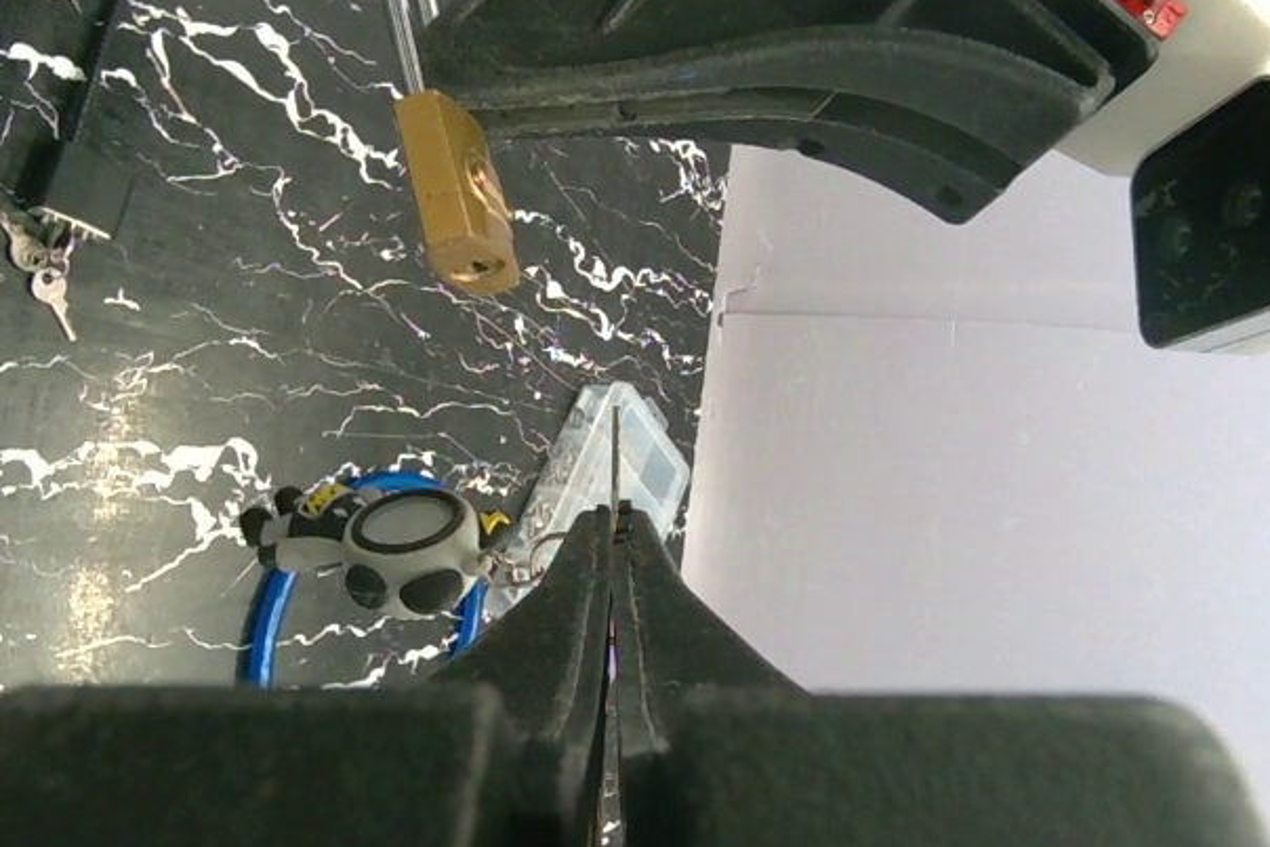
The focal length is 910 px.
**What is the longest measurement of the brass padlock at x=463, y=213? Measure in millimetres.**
35

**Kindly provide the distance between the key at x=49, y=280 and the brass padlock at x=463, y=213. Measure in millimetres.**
329

